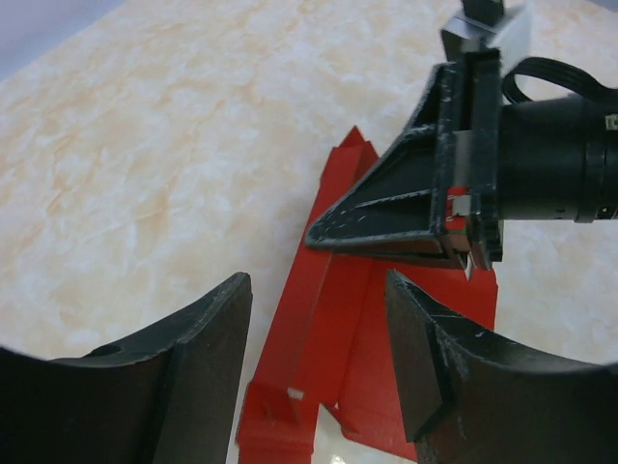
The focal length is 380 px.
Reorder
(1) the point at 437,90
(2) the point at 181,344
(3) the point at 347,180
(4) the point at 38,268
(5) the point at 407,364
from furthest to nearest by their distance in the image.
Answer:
(4) the point at 38,268
(3) the point at 347,180
(1) the point at 437,90
(5) the point at 407,364
(2) the point at 181,344

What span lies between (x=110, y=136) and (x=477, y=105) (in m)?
0.34

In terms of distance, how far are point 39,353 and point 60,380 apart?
30.7cm

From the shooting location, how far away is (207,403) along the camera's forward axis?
92 mm

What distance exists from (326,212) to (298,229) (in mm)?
116

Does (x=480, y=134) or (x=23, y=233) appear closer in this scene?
(x=480, y=134)

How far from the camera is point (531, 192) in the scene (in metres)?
0.17

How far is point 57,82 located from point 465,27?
1.342 ft

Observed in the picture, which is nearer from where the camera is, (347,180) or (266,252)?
(347,180)

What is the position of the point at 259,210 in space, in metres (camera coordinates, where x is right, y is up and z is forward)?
(-0.049, 0.020, 0.337)

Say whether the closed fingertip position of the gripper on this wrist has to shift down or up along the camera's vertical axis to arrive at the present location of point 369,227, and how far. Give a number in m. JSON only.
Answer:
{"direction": "up", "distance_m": 0.022}

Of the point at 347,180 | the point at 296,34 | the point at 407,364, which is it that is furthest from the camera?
the point at 296,34

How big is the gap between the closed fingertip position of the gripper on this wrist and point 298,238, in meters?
0.18

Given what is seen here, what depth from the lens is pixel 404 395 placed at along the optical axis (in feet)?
0.37

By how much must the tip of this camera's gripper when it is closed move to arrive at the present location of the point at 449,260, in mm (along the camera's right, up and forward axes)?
(67, 5, 39)

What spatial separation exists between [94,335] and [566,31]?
588mm

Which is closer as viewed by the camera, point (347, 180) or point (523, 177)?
point (523, 177)

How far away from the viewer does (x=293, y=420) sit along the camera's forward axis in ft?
0.65

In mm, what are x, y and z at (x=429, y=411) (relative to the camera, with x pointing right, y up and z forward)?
(27, -42, 87)

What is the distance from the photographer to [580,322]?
29.8cm

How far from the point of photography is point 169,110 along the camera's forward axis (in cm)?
38.5

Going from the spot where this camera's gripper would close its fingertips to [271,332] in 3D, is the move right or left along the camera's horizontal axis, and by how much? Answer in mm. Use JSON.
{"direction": "left", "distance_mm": 23}

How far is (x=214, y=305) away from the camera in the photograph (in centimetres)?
10.6

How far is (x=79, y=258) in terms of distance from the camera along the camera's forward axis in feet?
1.03

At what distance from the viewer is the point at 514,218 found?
0.598ft

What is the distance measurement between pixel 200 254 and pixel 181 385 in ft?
0.83

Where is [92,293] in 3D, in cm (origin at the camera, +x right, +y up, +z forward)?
(-18.0, -4.9, 30.3)
